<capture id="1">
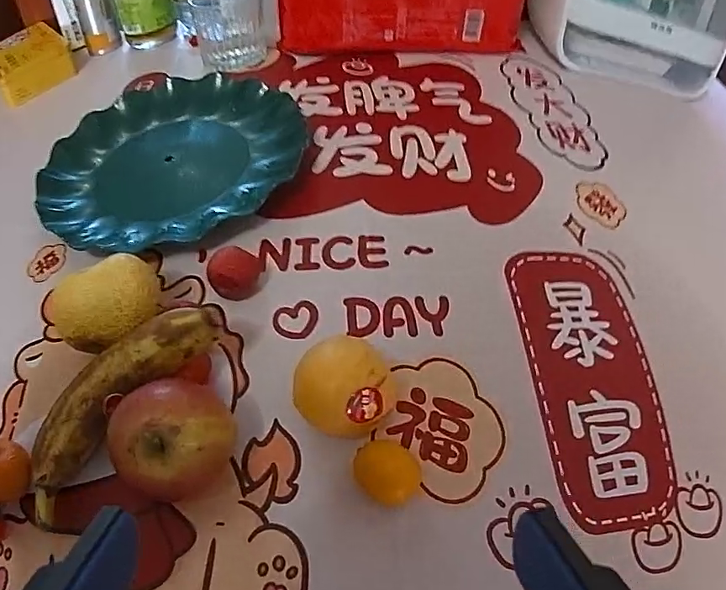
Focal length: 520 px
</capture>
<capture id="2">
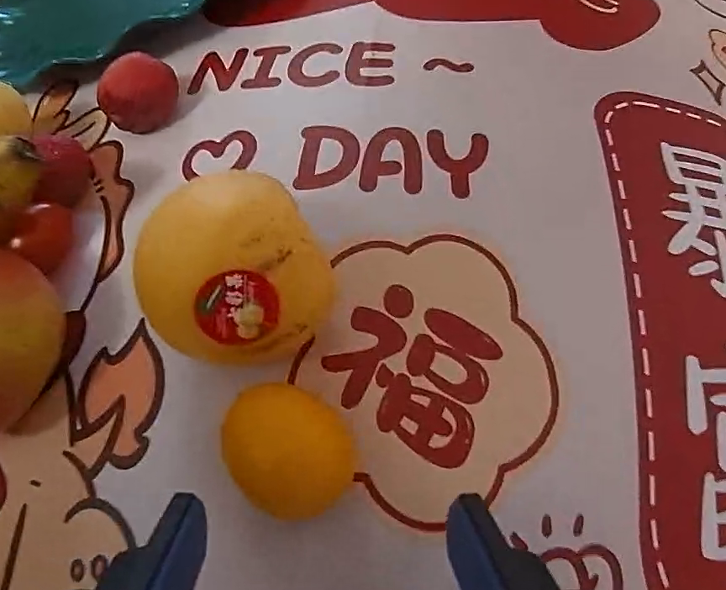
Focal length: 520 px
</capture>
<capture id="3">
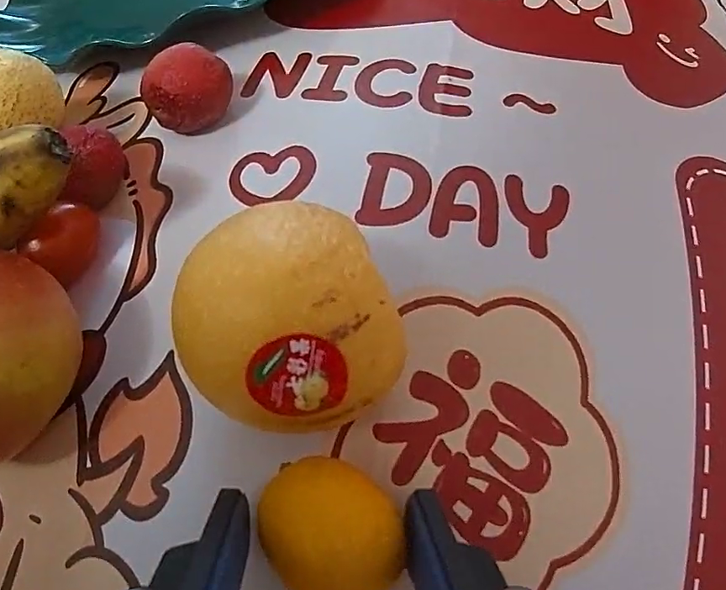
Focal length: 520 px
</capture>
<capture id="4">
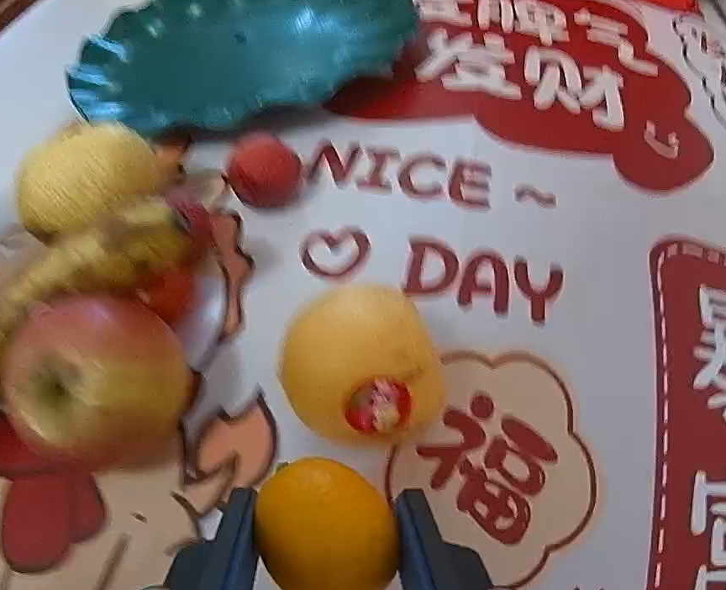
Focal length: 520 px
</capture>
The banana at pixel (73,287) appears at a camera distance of 0.172 metres.
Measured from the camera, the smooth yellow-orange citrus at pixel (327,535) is 0.098 metres away.
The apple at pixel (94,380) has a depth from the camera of 0.141 metres.
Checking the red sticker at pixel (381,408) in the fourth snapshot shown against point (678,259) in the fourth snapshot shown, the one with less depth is the red sticker at pixel (381,408) in the fourth snapshot shown.
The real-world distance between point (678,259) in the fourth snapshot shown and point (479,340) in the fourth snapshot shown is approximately 0.122 metres.
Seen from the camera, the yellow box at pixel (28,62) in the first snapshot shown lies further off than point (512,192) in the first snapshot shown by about 0.080 metres.
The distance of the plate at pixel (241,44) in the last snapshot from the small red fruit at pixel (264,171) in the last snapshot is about 0.165 metres.
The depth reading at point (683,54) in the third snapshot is 0.213 metres.
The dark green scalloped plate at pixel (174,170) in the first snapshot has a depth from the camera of 0.413 metres.
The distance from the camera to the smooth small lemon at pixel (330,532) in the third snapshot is 0.098 metres.
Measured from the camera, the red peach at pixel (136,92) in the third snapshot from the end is 0.183 metres away.
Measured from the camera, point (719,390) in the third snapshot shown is 0.134 metres away.
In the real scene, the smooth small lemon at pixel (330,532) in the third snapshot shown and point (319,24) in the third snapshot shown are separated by 0.216 metres, point to point.
